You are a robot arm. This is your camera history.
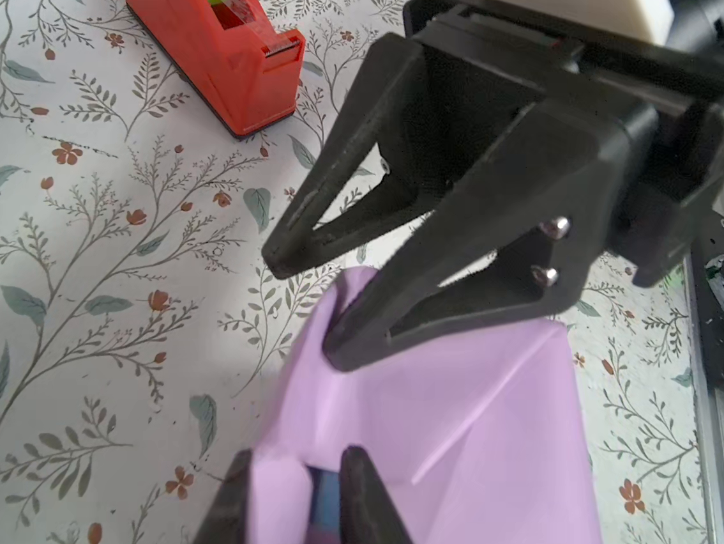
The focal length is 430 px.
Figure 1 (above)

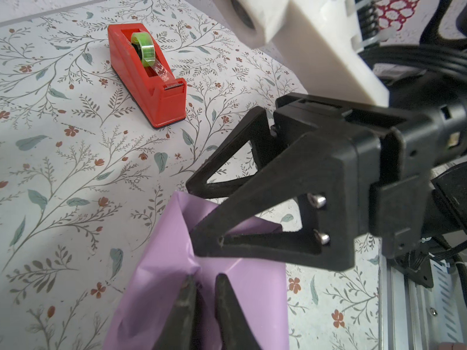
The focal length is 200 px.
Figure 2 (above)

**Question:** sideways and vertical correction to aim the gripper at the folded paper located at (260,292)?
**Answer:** right: 2.8 centimetres and down: 1.0 centimetres

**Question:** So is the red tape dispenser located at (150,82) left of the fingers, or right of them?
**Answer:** left

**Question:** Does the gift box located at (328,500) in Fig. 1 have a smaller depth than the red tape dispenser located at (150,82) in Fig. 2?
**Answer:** yes

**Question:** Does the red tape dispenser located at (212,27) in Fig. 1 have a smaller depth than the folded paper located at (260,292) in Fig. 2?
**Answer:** no

